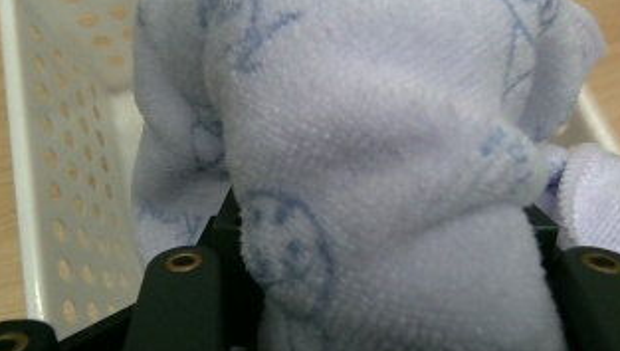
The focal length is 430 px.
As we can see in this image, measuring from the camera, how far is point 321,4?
65 mm

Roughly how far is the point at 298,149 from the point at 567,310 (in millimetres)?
51

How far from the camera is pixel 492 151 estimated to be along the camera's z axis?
0.060 m

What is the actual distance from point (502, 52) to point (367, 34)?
0.074ft

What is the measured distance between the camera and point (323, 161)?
0.062m

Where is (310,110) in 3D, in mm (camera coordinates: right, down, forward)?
(0, -9, 61)

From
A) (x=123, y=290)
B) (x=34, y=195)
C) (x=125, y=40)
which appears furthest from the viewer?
(x=125, y=40)

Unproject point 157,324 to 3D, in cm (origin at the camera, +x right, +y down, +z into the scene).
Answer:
(-2.2, 2.1, 6.2)

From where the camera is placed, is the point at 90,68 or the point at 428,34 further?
the point at 90,68

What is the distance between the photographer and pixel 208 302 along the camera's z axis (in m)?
0.066

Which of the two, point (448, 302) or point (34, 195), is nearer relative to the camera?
point (448, 302)

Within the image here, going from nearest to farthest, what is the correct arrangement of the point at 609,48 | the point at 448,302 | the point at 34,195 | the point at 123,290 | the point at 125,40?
the point at 448,302 < the point at 34,195 < the point at 123,290 < the point at 125,40 < the point at 609,48

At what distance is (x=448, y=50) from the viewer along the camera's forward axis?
6.3cm

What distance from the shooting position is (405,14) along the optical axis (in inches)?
2.48

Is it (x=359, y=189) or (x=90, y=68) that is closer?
(x=359, y=189)

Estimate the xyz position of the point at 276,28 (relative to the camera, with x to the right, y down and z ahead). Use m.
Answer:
(-0.005, -0.022, 0.066)

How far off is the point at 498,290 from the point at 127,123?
23.3 centimetres

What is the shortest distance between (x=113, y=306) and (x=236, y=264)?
0.133m

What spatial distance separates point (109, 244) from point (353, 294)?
0.171 meters

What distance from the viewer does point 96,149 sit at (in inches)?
8.38

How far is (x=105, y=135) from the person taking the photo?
230 mm

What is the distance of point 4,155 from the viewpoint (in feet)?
0.796
